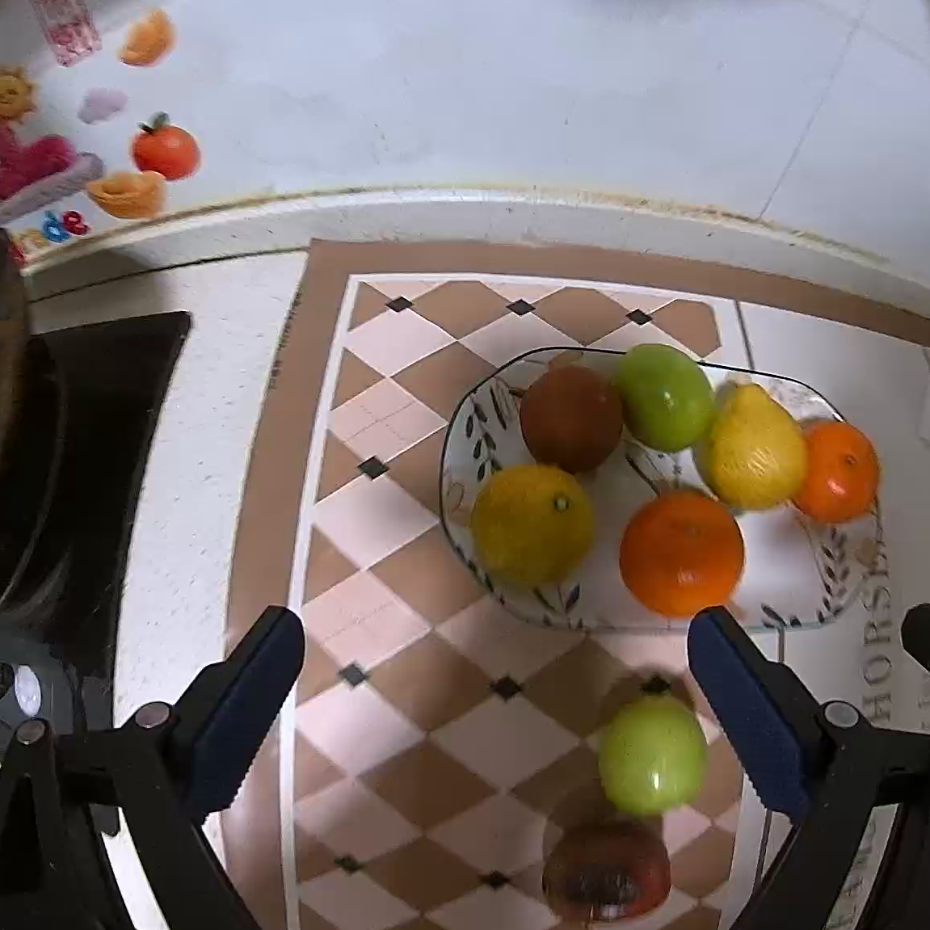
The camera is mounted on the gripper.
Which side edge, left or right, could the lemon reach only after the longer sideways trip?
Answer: Left.
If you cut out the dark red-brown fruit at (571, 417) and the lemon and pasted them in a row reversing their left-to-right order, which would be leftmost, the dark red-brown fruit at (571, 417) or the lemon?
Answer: The lemon.
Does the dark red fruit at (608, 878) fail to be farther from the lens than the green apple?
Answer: Yes.
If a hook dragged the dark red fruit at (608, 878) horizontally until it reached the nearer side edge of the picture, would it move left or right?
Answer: Right.
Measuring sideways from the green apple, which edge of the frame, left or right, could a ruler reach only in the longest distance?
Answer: Left.
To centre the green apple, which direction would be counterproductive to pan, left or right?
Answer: Left.
